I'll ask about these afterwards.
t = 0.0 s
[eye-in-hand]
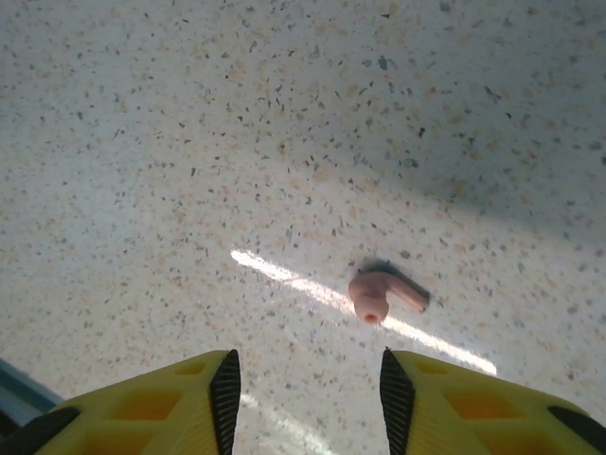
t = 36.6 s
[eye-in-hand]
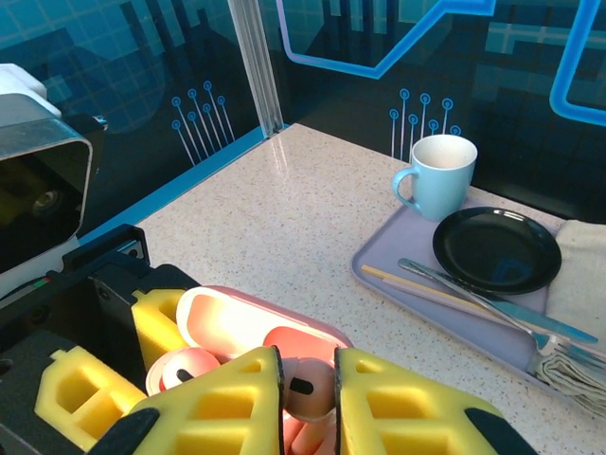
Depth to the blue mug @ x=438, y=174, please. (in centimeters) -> 47 cm
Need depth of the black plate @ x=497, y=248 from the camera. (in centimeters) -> 48 cm
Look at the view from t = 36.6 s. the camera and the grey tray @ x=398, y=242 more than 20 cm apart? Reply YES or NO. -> YES
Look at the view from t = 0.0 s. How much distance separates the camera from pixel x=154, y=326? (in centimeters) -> 21 cm
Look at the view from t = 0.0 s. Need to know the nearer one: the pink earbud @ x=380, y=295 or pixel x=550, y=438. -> Pixel x=550, y=438
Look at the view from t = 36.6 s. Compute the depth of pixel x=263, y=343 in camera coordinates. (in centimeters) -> 11 cm
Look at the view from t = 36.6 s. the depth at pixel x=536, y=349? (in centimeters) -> 38 cm
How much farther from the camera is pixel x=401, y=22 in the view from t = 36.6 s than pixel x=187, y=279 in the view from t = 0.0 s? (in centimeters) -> 33 cm
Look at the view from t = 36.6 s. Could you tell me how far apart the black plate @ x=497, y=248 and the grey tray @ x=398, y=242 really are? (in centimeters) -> 13 cm
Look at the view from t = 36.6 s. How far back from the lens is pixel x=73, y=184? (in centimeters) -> 11 cm
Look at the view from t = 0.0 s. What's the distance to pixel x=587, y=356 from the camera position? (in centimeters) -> 14 cm
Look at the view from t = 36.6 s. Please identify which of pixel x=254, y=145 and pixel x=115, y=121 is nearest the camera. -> Pixel x=115, y=121
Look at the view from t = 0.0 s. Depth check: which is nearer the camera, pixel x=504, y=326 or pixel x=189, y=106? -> Pixel x=504, y=326
